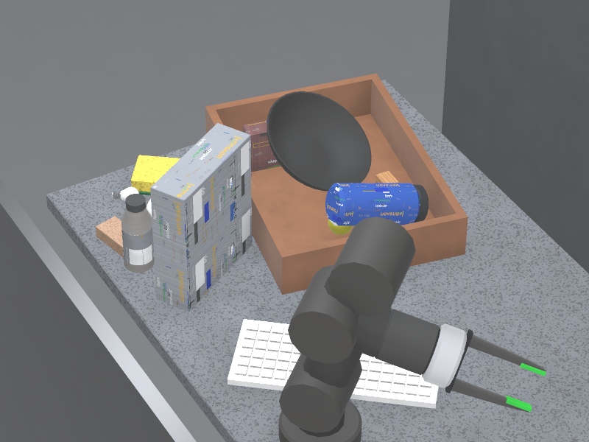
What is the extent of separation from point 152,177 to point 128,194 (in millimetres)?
48

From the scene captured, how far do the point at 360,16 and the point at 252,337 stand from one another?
2.088 m

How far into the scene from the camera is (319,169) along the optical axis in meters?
3.168

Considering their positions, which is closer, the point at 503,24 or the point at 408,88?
the point at 503,24

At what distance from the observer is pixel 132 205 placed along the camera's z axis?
9.728ft

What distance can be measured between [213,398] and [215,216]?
284 mm

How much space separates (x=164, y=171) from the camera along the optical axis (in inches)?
125.29

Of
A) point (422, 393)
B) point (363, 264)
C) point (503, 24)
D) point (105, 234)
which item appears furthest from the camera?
point (503, 24)

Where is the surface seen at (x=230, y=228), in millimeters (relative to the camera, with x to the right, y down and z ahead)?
(-98, 12, 2996)

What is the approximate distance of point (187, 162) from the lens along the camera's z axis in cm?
289.7

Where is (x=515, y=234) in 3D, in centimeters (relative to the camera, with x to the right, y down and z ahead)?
(34.8, 2.1, 311.1)

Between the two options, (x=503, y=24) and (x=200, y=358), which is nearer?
(x=200, y=358)

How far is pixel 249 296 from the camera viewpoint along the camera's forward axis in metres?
2.995

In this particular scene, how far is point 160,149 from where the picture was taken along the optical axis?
14.583ft

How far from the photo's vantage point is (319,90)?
3282 mm

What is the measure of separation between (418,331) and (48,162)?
2.015 metres

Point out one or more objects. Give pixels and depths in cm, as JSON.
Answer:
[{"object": "box", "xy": [202, 216], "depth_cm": 289.7}, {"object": "bulb", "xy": [124, 193], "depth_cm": 315.3}]

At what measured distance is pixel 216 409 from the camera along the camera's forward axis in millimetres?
2810
